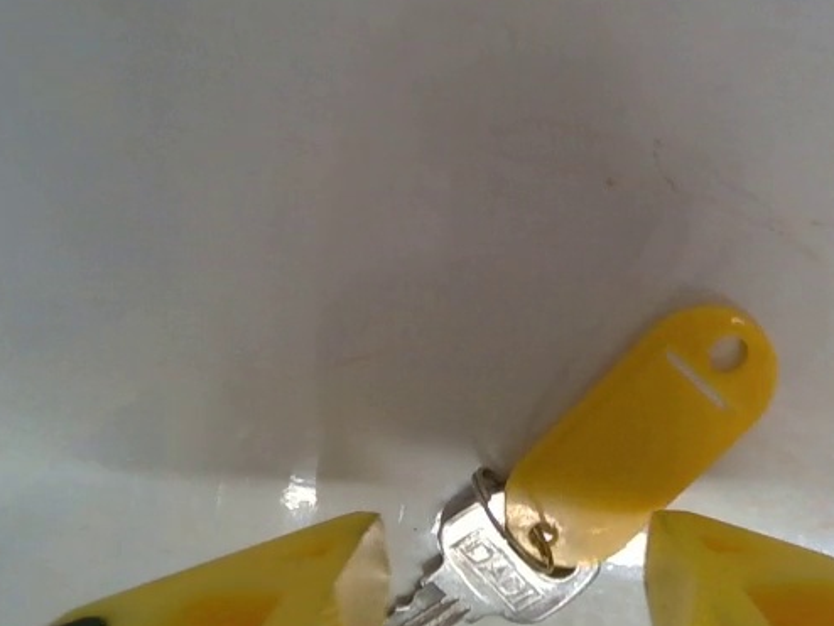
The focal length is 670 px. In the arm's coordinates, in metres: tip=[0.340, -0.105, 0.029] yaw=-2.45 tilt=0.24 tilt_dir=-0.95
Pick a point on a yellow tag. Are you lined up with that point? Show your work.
Yellow tag: at (691, 387)
Where the gripper would land: (515, 514)
Gap right in the image ≈ 0.026 m
Gap up in the image ≈ 0.021 m
Image right, in the arm's axes = (cos(yaw), sin(yaw)) = (cos(-2.45), sin(-2.45)) = (-0.770, -0.638)
Image up, in the arm's axes = (-sin(yaw), cos(yaw)) = (0.638, -0.770)
Move = gap right × image right + gap up × image up = 0.026 × (-0.770, -0.638) + 0.021 × (0.638, -0.770) = (-0.007, -0.033) m
Target = tip + move = (0.340, -0.105) + (-0.007, -0.033) = (0.333, -0.138) m
Length of the move = √((-0.007)² + (-0.033)²) = 0.034 m
Lined up (within 0.02 m)? 0.034 ≥ 0.02, so no
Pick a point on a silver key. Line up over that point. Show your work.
Silver key: at (480, 577)
Where the gripper would land: (515, 514)
Gap right in the image ≈ -0.006 m
Gap up in the image ≈ -0.013 m
Image right, in the arm's axes = (cos(yaw), sin(yaw)) = (cos(-2.45), sin(-2.45)) = (-0.770, -0.638)
Image up, in the arm's axes = (-sin(yaw), cos(yaw)) = (0.638, -0.770)
Move = gap right × image right + gap up × image up = -0.006 × (-0.770, -0.638) + (-0.013) × (0.638, -0.770) = (-0.004, 0.014) m
Target = tip + move = (0.340, -0.105) + (-0.004, 0.014) = (0.336, -0.091) m
Length of the move = √((-0.004)² + 0.014²) = 0.015 m
Lined up before moving (within 0.02 m)? 0.015 < 0.02, so yes
